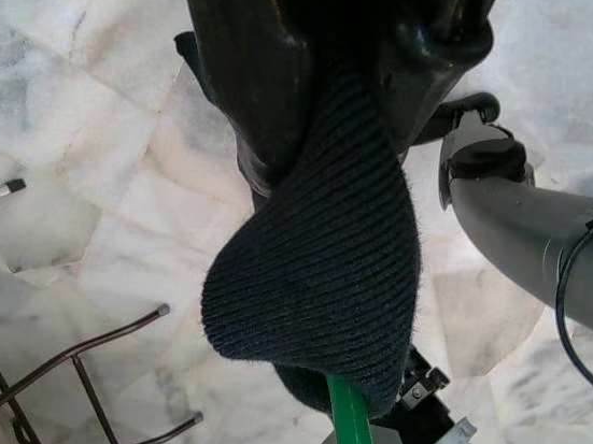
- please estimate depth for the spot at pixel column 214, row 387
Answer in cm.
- I'd say 118.8 centimetres.
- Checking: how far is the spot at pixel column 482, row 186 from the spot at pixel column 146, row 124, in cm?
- That's roughly 67.5 centimetres.
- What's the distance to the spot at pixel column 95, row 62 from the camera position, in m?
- 0.811 metres, roughly.
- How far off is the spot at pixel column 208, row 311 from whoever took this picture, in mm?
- Approximately 79 millimetres.
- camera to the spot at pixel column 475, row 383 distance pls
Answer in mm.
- 1106 millimetres or so.
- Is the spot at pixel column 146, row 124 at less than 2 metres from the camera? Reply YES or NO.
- YES
